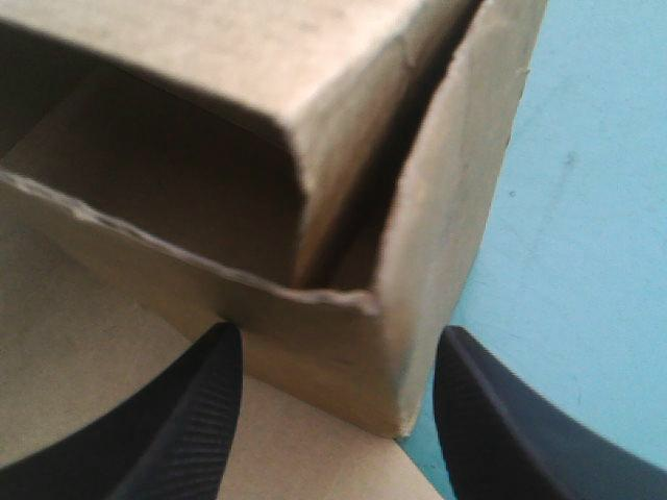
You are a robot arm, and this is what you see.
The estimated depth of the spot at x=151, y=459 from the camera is 6.7 cm.
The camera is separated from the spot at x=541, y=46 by 31.0 cm.
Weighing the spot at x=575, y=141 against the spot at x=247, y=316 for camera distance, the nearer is the spot at x=247, y=316.
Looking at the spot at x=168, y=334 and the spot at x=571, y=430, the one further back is the spot at x=168, y=334.
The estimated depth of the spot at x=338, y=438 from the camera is 22.7 cm.
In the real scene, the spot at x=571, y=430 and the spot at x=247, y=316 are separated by 6.7 cm, point to point.
